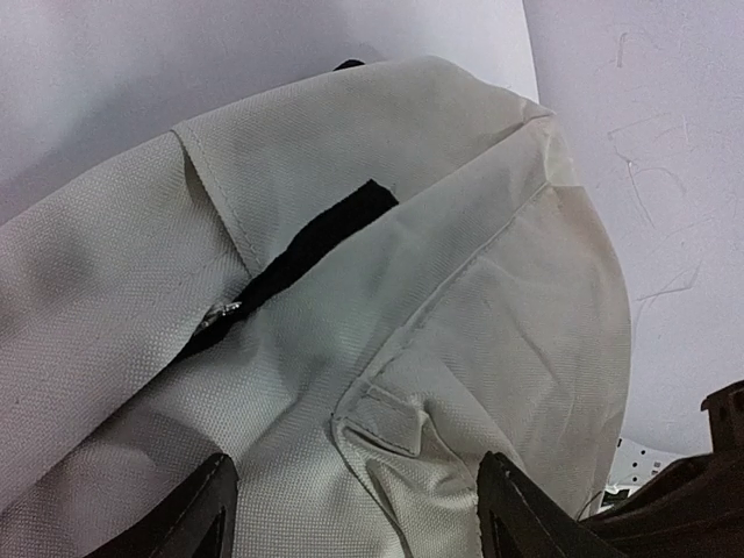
Operator: By how much, and which way, is the bag fabric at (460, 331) off to the side of the gripper? Measure in centimeters. Roughly is fine. Return JSON. Use signs: + is left.
Robot: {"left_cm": -3}
Operator: how far forward along the gripper's pointing direction is the bag fabric relative to the finger tips
Measure in centimeters. Roughly is fine. Return JSON.
Robot: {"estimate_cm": 4}
Operator: How should the TCP move vertically in its camera image, up or down, to point straight at the bag fabric? Return JSON.
Robot: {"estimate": "up"}
